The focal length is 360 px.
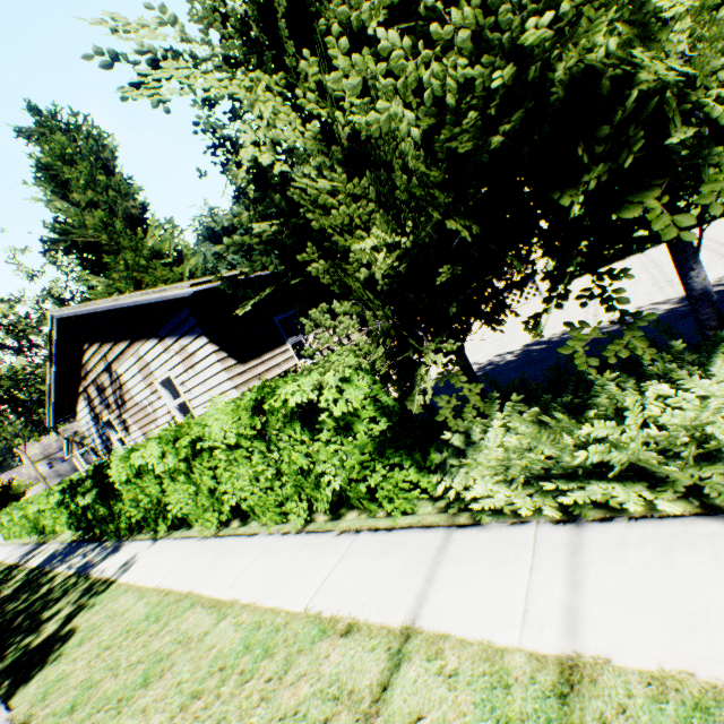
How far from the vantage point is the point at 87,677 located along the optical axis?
455 centimetres

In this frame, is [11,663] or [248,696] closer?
[248,696]

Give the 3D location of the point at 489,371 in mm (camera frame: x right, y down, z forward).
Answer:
(2964, 224, 8430)

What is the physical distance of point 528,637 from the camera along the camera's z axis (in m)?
2.40

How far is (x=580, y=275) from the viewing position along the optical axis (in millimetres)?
13781

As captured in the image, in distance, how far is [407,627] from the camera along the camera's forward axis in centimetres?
293

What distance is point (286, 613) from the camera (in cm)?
381

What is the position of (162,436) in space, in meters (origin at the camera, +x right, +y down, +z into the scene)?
(-3.72, 1.38, 6.75)

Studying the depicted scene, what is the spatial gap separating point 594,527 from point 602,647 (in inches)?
38.9

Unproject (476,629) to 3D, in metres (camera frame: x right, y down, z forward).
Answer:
(0.83, 1.94, 2.63)

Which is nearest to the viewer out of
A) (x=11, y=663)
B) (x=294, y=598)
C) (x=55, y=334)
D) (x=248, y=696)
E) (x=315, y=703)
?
(x=315, y=703)

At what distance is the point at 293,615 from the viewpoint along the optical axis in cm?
372

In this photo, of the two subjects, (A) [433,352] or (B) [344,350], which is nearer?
(B) [344,350]

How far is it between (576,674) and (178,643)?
432 centimetres

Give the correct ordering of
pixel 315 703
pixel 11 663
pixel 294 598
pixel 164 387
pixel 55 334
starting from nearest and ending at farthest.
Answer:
pixel 315 703
pixel 294 598
pixel 11 663
pixel 164 387
pixel 55 334

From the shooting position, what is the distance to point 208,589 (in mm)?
5117

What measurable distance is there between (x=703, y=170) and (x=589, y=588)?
2.67 meters

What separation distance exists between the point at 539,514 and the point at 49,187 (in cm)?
2591

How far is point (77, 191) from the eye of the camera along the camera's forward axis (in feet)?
61.0

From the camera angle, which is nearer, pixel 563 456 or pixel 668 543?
pixel 668 543

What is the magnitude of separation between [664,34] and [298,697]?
15.0 feet

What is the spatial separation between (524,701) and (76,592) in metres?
9.72

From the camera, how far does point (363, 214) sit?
3166mm
